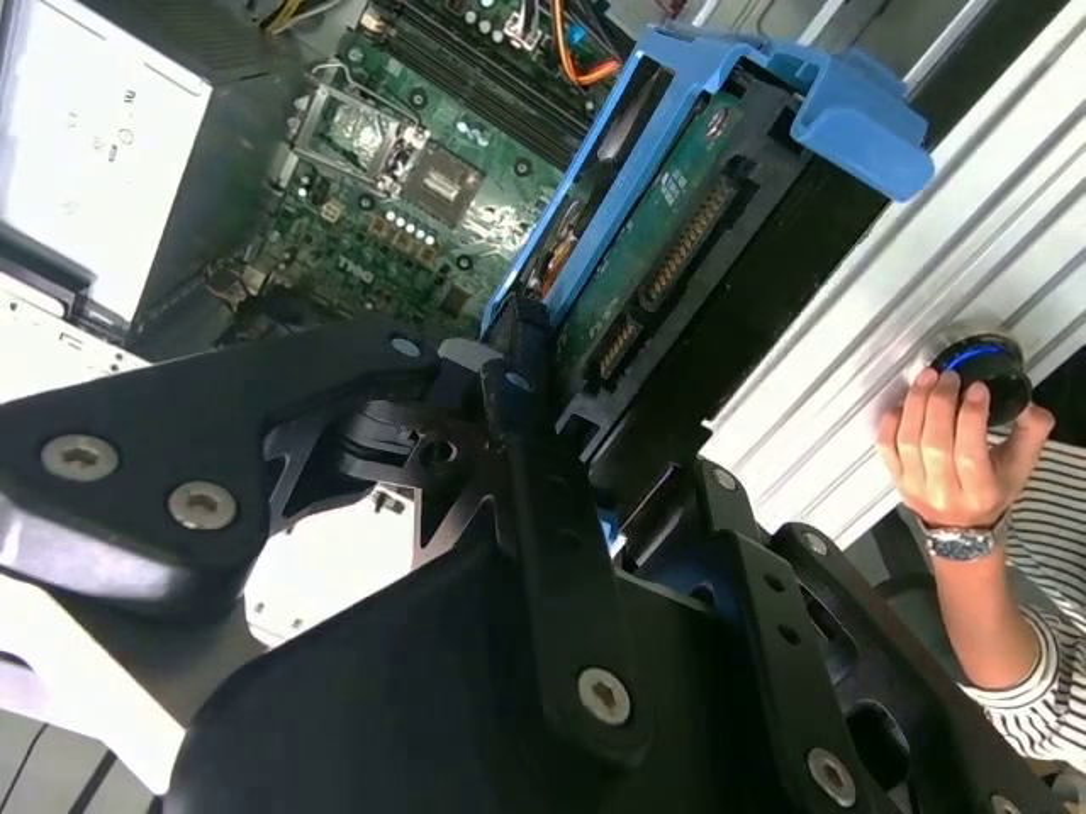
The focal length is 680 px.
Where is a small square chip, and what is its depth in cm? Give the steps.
Position in the image: (443, 185)
Endpoints: (414, 168), (471, 200)
Apparent span = sqrt((471 - 414)**2 + (200 - 168)**2) = 65 px
True span ~ 4.1 cm
Depth = focal length * true span / apparent span = 680 * 4.1 / 65 = 42.9 cm
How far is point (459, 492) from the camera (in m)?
0.108
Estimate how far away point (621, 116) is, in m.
0.176
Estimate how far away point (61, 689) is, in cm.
6.5
